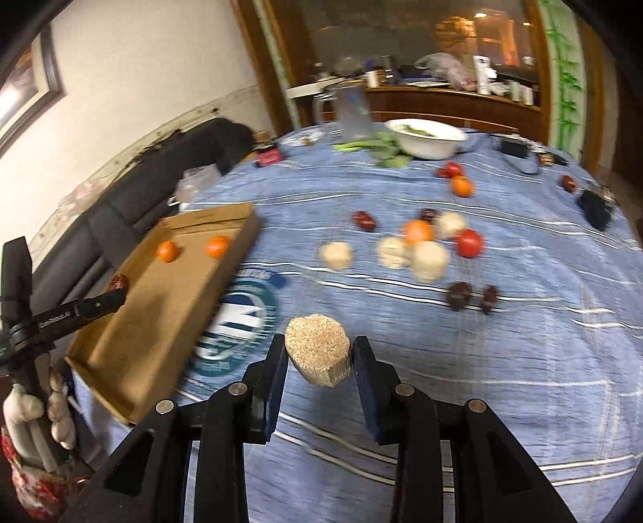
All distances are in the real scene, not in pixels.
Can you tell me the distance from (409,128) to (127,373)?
598 millimetres

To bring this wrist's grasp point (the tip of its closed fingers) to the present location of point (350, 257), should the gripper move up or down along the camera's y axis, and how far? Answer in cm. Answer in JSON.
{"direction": "up", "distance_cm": 5.7}

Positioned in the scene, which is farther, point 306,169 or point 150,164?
point 150,164

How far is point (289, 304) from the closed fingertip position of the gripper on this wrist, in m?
0.110

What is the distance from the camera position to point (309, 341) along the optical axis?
12.3 cm

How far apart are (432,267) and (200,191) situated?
0.830 m

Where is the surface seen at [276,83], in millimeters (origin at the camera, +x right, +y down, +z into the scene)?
(-263, -1232, 1192)

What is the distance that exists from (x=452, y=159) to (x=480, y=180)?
8.6 centimetres

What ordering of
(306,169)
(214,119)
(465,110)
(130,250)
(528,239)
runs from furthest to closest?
(214,119), (130,250), (465,110), (306,169), (528,239)

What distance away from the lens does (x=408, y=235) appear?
227 millimetres

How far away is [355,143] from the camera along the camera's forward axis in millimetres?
463

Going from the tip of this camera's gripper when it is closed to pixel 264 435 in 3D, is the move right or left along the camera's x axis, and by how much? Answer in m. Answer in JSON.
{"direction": "left", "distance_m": 0.017}

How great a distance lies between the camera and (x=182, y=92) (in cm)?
99.8

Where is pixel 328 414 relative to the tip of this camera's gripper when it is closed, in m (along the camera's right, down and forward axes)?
(0.007, 0.060, 0.027)

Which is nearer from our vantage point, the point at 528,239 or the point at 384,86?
the point at 528,239

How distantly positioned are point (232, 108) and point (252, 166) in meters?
1.221

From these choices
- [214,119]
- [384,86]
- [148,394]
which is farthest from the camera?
[214,119]

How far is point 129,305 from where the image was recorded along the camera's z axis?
28.6cm

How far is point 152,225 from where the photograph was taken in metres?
0.958

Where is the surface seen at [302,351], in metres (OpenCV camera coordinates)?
(-0.007, 0.037, 0.120)

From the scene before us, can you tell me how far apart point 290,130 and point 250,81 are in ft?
1.699

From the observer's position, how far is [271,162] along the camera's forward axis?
1.659ft

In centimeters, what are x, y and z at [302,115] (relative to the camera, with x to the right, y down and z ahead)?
(-8.7, -92.3, 118.6)

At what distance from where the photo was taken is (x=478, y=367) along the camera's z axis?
0.486 feet

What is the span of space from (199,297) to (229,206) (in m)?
0.170

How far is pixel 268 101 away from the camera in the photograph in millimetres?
1240

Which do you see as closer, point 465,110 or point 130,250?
point 465,110
